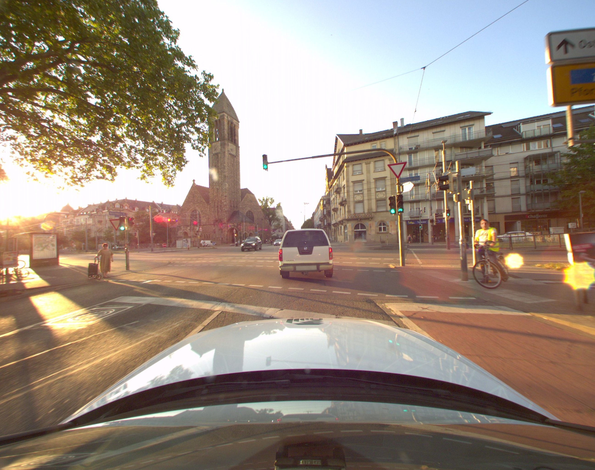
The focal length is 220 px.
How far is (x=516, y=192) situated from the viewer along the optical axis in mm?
35051

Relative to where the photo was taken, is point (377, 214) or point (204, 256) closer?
point (204, 256)

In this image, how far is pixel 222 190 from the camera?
6865 cm

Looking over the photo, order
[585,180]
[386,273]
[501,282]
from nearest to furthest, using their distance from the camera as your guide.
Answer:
[501,282] < [386,273] < [585,180]

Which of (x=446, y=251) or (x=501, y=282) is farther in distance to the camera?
(x=446, y=251)

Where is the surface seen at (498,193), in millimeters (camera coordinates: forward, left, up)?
(35881, -31689, 6373)

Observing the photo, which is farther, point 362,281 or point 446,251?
point 446,251

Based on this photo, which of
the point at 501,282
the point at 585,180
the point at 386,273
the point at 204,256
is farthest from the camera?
the point at 585,180

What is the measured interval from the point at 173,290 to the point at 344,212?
41.0m

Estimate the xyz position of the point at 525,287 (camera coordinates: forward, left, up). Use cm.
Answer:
(522, -525, -124)

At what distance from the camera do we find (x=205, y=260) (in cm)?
1746

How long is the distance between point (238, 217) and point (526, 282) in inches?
2647

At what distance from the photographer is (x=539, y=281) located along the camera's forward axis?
5.66 meters

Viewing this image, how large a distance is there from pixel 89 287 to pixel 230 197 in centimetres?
6476

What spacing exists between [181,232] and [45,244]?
58.5 m

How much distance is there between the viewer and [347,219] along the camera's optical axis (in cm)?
4166

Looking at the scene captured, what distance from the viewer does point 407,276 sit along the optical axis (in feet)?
25.0

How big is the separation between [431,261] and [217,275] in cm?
1019

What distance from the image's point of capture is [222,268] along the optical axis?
1150 centimetres

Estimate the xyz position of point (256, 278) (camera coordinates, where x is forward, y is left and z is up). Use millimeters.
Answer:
(7980, 1636, -1598)

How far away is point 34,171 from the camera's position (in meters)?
15.5

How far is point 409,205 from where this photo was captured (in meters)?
37.6

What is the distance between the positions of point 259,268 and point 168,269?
6.08m
